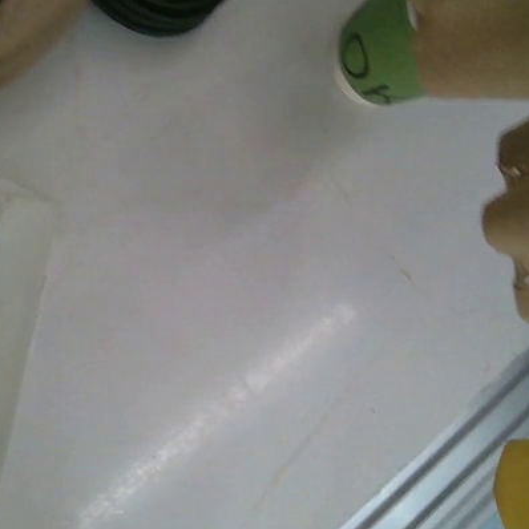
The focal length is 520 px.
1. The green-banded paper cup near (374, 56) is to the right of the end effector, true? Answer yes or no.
Yes
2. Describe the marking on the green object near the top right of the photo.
It has dark, hand-drawn-looking letters or strokes on it.
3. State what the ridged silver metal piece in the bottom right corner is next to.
The ridged silver metal piece is next to the whitish flat surface.
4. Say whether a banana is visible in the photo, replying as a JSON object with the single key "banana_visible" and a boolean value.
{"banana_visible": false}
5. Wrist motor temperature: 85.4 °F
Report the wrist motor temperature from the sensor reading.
The wrist motor temperature is 85.4 °F.
